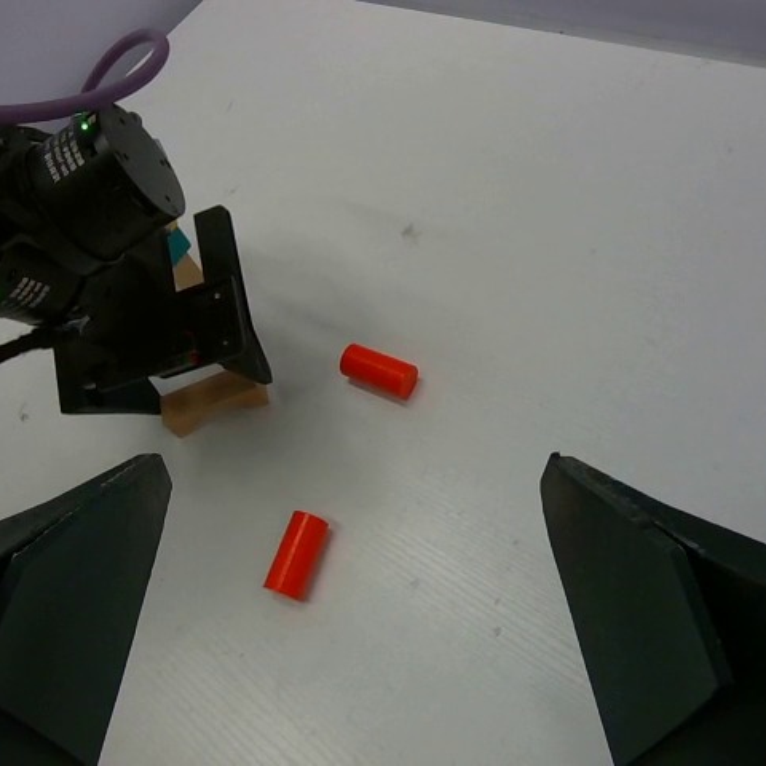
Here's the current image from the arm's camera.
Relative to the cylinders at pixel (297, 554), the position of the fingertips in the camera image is higher.
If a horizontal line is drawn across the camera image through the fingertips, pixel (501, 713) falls below it.
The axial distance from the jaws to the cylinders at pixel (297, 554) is 86 millimeters.
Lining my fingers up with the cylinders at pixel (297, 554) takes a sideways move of 32 millimeters left.
